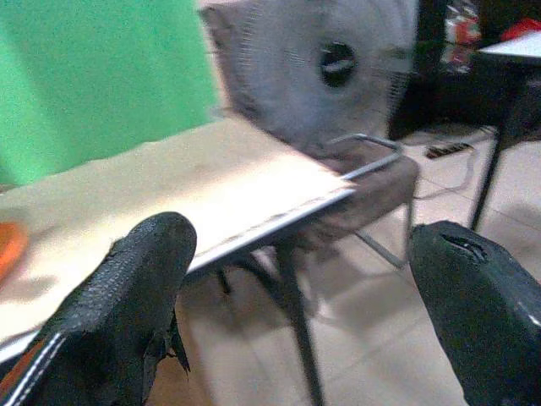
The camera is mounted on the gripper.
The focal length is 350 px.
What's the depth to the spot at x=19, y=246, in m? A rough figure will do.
around 0.34 metres
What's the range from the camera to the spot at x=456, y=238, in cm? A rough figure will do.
around 8 centimetres
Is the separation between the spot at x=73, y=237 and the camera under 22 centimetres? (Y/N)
N
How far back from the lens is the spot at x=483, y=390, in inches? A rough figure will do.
around 3 inches
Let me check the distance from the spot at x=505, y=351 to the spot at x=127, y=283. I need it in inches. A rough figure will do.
around 3 inches
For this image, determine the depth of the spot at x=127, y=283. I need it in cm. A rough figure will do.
around 6 centimetres
